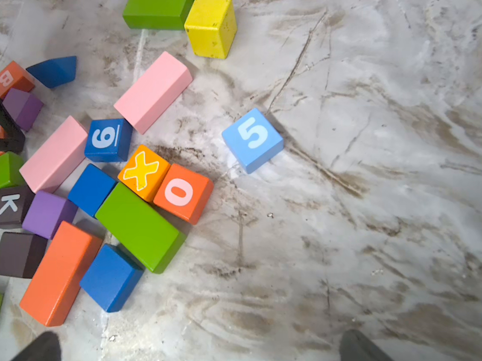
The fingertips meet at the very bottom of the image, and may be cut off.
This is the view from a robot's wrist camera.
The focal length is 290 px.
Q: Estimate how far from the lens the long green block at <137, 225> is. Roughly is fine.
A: Approximately 19 cm.
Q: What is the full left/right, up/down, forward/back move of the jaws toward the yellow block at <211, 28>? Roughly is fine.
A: Right by 1 cm, up by 9 cm, forward by 17 cm.
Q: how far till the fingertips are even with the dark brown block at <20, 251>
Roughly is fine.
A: Approximately 10 cm.
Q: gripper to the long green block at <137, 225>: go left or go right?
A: Left.
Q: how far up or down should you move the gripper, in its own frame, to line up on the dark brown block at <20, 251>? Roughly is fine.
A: Down by 5 cm.
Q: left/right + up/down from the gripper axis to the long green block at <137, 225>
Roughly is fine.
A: Left by 4 cm, down by 2 cm.
